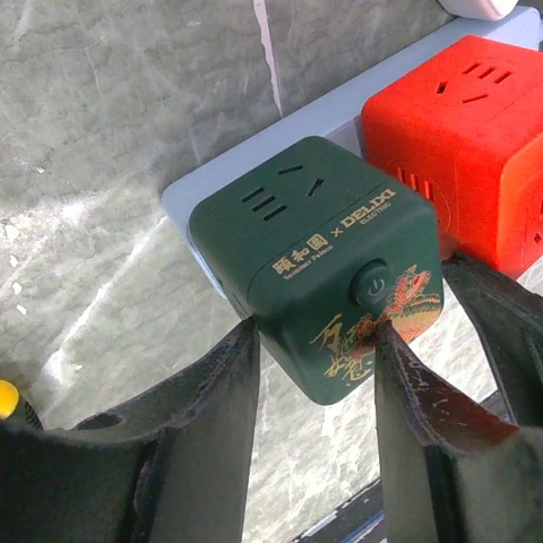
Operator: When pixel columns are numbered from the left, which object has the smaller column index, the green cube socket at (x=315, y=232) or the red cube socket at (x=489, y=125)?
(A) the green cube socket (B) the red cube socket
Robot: A
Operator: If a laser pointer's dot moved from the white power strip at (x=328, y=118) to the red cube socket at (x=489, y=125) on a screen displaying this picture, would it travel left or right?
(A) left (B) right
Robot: B
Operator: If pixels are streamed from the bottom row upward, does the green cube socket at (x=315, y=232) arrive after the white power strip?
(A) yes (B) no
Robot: B
